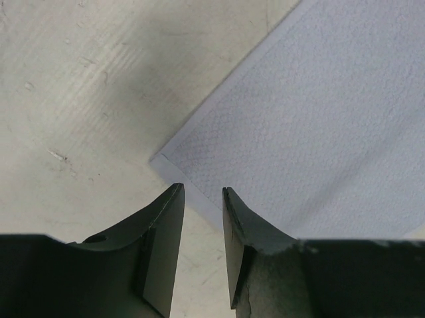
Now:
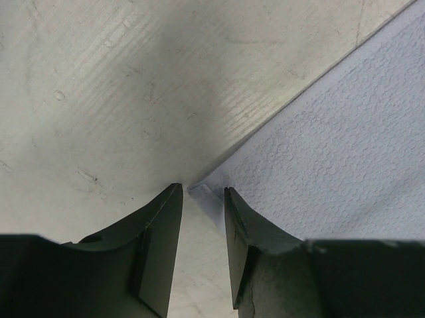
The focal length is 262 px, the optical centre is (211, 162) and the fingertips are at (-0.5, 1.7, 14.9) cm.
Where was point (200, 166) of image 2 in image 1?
[155, 141]
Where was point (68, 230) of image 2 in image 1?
[44, 208]
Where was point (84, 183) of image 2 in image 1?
[56, 163]
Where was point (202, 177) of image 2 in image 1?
[158, 150]
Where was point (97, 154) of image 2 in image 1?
[65, 135]
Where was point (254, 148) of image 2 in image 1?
[200, 120]
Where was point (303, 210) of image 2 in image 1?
[250, 175]
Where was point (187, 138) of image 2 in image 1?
[141, 116]
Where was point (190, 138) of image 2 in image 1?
[144, 117]
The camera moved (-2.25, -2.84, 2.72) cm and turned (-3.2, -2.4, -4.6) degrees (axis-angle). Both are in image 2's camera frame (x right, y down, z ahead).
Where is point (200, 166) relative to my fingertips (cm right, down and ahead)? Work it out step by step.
In image 1: (155, 141)
Lens distortion: small
With the camera's turn undone = (155, 141) rotated by (3.2, 2.4, 4.6) degrees = (168, 122)
Shift in y = 122 - 166 = -44 px
Pixels from centre = 122 - 162 = -40 px
Depth = (focal length * move down - pixels from centre * move ahead) / shift = (262 * (-2.84) - (-40) * 2.72) / (-44) = (-744.08 - (-108.8)) / (-44) = -635.28 / (-44) = 14.4 cm
Right of the camera = (x - centre x) * depth / focal length = (200 - 211) * 14.4 / 262 = -0.6 cm
Down from the camera = (y - centre y) * depth / focal length = (166 - 162) * 14.4 / 262 = 0.2 cm
From the fingertips = (right, down, depth) - fingertips = (-0.6, 0.2, 14.4) - (-0.5, 1.7, 14.9) = (-0.1, -1.5, -0.5) cm
If I closed now, would that point be between the fingertips? maybe
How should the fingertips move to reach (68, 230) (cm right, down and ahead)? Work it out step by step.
In image 1: (44, 208)
Lens distortion: small
With the camera's turn undone = (44, 208) rotated by (3.2, 2.4, 4.6) degrees = (58, 179)
Shift in y = 179 - 230 = -51 px
Pixels from centre = 179 - 162 = 17 px
Depth = (focal length * move down - pixels from centre * move ahead) / shift = (262 * (-2.84) - 17 * 2.72) / (-51) = (-744.08 - 46.24) / (-51) = -790.32 / (-51) = 15.5 cm
Right of the camera = (x - centre x) * depth / focal length = (68 - 211) * 15.5 / 262 = -8.5 cm
Down from the camera = (y - centre y) * depth / focal length = (230 - 162) * 15.5 / 262 = 4.0 cm
From the fingertips = (right, down, depth) - fingertips = (-8.5, 4.0, 15.5) - (-0.5, 1.7, 14.9) = (-8.0, 2.3, 0.6) cm
If I closed now, would that point be between the fingertips? no
